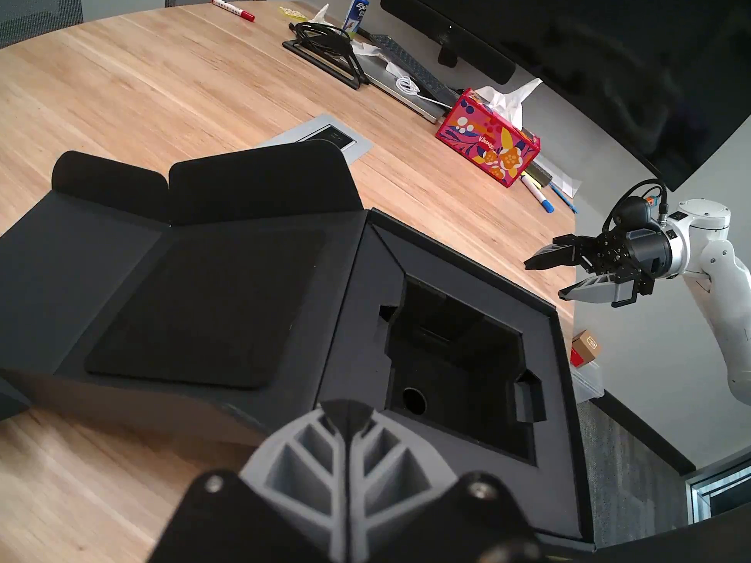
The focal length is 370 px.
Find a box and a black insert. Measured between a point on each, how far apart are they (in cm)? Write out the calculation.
Box: pixel (472, 130), depth ≈ 85.4 cm
Black insert: pixel (459, 376), depth ≈ 37.1 cm
Difference across the image ≈ 52.5 cm
Depth difference = 85.4 - 37.1 = 48.3 cm
Distance = √(difference across the image² + depth difference²) = √(52.5² + 48.3²) = 71.3 cm
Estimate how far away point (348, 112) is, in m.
0.781
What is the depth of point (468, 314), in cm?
32.2
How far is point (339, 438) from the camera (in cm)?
9.9
